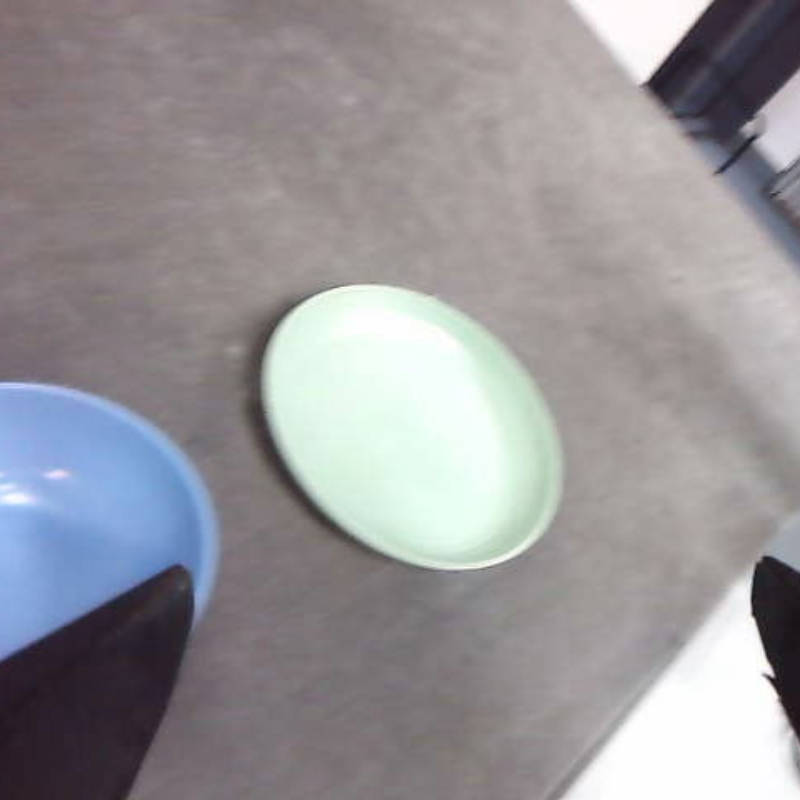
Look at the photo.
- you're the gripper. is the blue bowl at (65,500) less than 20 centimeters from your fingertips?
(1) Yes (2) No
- (2)
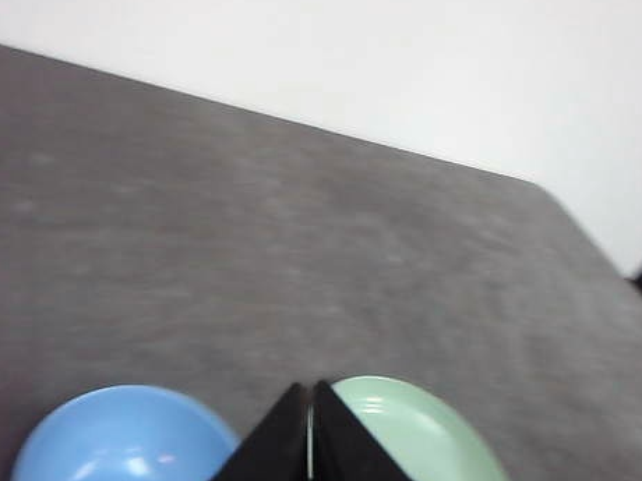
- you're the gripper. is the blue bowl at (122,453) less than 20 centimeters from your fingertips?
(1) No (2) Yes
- (1)
